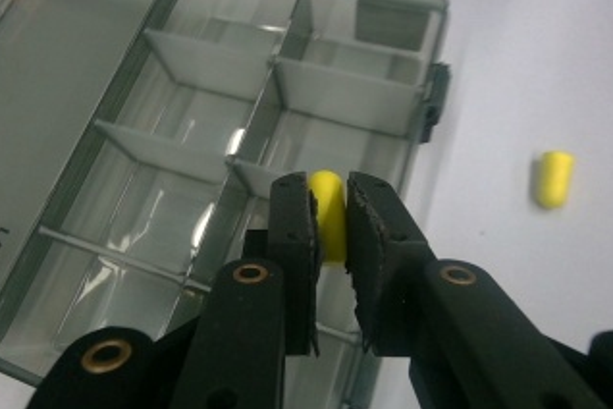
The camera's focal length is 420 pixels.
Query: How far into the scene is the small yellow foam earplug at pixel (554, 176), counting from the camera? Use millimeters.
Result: 176 millimeters.
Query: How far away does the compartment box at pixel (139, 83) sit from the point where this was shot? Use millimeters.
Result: 194 millimeters.
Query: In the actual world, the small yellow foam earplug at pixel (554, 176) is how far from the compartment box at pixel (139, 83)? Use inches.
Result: 7.4 inches.
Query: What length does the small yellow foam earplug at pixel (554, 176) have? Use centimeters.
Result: 2.5 centimeters.
